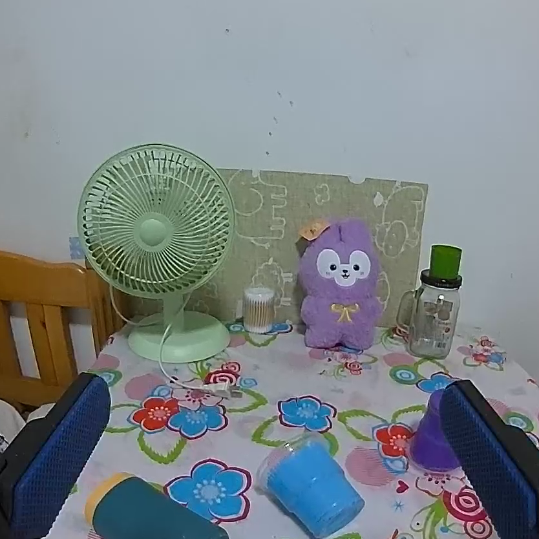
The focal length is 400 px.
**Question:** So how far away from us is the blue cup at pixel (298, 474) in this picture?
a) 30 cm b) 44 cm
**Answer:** a

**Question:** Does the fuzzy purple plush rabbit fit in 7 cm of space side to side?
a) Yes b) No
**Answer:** b

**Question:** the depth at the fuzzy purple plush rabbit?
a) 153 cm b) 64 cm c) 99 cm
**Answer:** b

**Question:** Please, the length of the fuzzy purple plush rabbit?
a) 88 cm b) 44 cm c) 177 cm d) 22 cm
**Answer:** d

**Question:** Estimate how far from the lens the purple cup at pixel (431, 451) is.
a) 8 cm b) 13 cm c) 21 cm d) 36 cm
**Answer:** d

